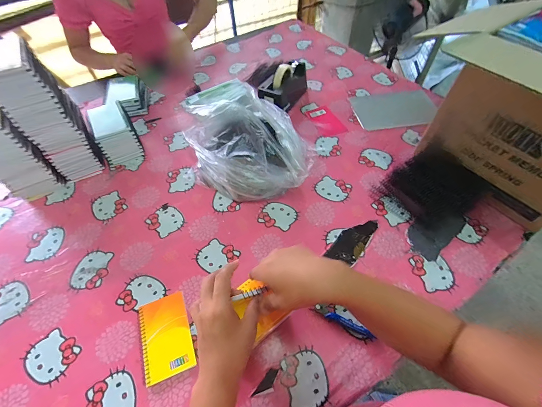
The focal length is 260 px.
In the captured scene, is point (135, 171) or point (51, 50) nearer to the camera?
point (135, 171)

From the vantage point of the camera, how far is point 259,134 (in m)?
0.542

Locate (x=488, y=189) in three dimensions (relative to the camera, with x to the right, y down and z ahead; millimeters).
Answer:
(488, -31, 582)

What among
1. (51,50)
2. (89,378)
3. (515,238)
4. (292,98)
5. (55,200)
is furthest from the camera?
(51,50)

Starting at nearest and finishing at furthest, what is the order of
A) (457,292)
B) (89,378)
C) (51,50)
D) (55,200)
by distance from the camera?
(89,378) → (457,292) → (55,200) → (51,50)

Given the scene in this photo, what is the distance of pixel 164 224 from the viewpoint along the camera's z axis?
59.7 centimetres

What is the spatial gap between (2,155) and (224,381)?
62.7 centimetres

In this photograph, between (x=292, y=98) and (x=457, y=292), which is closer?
(x=457, y=292)

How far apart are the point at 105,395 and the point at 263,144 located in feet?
1.677

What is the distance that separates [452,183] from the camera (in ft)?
1.984

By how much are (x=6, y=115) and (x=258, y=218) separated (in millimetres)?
531

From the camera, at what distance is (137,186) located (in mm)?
664

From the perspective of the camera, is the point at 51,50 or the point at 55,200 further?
the point at 51,50

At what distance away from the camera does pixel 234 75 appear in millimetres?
979

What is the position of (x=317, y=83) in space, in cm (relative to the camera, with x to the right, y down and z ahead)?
(16.3, -42.2, 91.8)

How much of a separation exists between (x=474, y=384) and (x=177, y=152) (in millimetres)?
743

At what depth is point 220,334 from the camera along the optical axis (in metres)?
0.288

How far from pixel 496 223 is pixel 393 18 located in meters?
1.881

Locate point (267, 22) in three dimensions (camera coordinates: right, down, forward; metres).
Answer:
(-0.024, -1.250, 1.801)

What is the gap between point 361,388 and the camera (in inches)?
16.08

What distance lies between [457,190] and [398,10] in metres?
1.792

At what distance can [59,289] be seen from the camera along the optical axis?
1.694 feet

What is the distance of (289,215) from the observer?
0.602m
